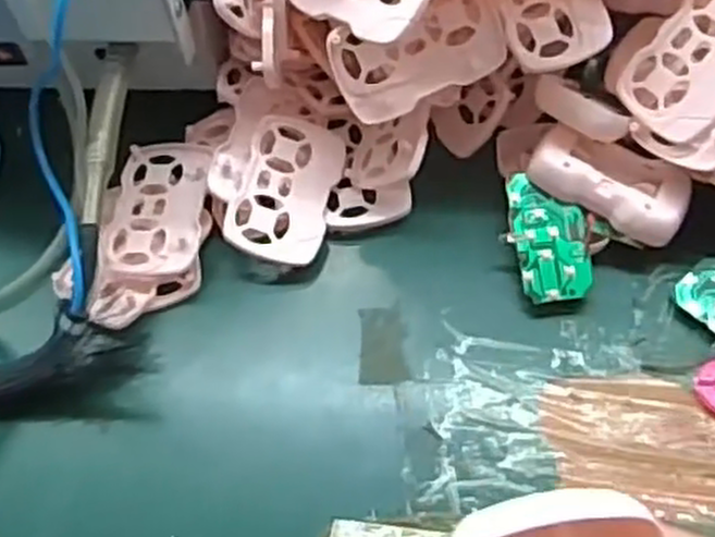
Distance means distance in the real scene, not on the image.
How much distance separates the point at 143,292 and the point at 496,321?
193mm

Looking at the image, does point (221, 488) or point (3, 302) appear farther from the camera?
point (3, 302)

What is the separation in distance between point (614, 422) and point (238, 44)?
0.30m

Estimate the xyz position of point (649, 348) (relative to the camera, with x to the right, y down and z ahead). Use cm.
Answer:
(15.4, 4.2, 43.7)

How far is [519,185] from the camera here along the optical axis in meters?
0.46

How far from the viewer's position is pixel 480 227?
0.50 m

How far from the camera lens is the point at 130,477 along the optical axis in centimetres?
42.1

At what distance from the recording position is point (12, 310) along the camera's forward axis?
496 millimetres

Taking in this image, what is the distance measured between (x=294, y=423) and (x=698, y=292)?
0.22 meters

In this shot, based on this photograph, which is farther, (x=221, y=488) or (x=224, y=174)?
(x=224, y=174)

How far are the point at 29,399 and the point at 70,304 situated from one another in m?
0.05

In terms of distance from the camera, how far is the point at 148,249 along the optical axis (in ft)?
1.53

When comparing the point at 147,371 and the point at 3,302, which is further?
the point at 3,302

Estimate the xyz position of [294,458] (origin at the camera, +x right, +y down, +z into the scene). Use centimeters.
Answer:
(-3.0, 9.2, 41.7)

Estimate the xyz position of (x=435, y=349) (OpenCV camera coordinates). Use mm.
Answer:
(42, 42, 444)

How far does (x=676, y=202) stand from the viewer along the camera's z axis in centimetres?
44.4

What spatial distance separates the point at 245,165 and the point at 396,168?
0.286 feet

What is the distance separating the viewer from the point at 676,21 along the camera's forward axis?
427mm

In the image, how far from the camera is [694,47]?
0.42m

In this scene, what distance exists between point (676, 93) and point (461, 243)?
145 millimetres

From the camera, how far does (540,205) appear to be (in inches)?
18.04
